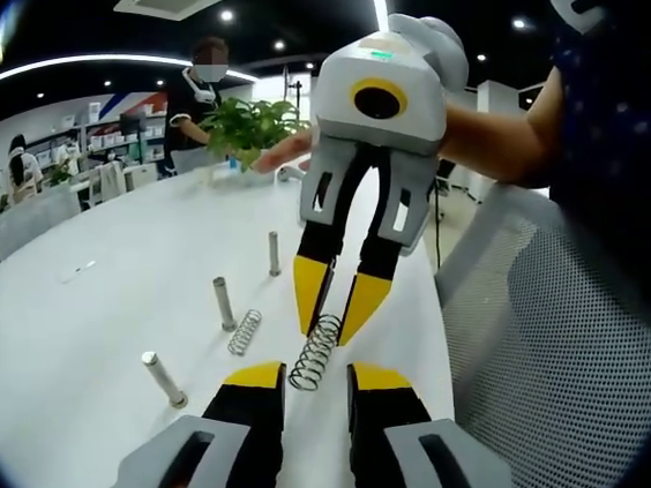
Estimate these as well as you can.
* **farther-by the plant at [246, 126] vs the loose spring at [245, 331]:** 46.7cm
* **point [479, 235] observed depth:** 27.5cm
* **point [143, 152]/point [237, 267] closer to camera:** point [237, 267]
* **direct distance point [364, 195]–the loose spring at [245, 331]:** 57.6cm
